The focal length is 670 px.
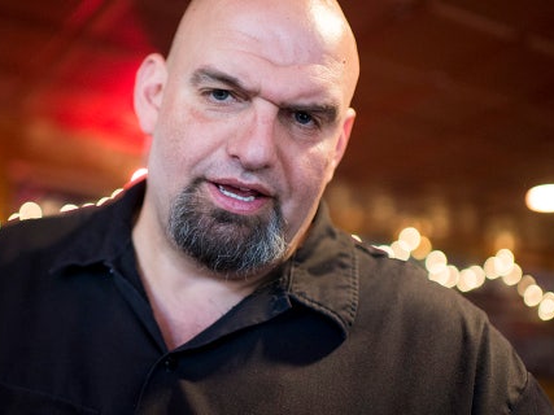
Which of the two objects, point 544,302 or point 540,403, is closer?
point 540,403

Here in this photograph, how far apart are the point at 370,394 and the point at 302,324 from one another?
0.18 metres

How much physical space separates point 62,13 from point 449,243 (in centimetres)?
719

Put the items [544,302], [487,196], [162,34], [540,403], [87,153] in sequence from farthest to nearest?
[544,302], [487,196], [87,153], [162,34], [540,403]

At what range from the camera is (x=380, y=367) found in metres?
1.24

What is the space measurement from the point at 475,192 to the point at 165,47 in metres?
4.58

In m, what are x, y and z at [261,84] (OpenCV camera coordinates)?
(-0.03, -0.22, 1.22)

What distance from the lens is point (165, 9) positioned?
10.8 feet

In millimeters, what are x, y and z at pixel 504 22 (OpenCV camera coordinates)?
(923, -753, 2788)

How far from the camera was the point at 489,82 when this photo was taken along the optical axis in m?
4.16

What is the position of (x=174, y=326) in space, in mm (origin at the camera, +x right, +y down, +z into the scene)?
(-212, 245, 1372)

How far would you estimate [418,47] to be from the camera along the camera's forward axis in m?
3.66

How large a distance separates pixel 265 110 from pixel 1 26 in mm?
3153

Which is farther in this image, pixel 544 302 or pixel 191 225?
pixel 544 302

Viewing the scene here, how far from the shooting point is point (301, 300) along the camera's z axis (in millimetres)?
1291

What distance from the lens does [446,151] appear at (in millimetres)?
5680

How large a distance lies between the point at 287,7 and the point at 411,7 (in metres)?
2.09

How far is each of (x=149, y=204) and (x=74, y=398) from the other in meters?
0.44

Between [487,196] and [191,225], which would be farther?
[487,196]

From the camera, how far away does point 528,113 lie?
4.64 m

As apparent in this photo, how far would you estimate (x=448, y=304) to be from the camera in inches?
52.9

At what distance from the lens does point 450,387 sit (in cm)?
123

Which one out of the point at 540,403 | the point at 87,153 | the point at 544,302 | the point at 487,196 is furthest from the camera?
the point at 544,302
